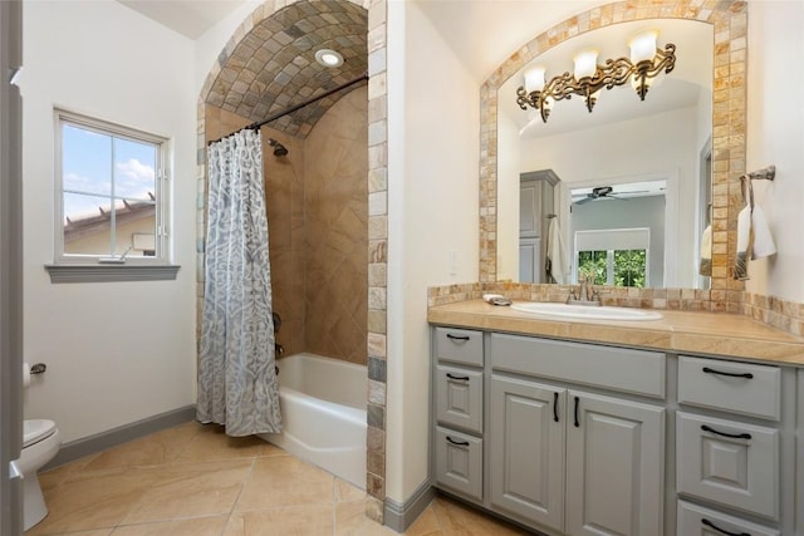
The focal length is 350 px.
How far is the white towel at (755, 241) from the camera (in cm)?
123.5
